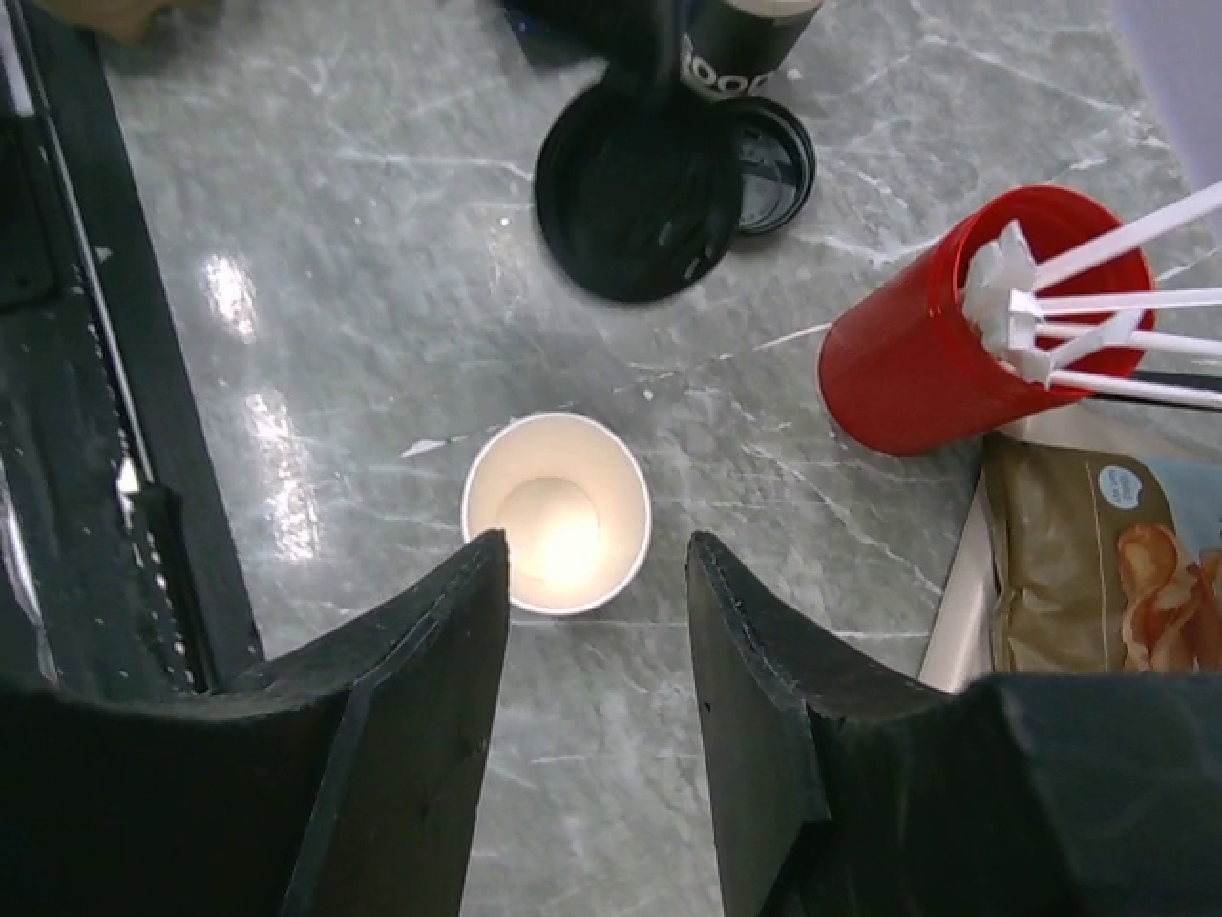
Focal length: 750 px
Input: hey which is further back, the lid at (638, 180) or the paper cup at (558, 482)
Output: the paper cup
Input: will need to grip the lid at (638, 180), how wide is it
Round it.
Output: 3 inches
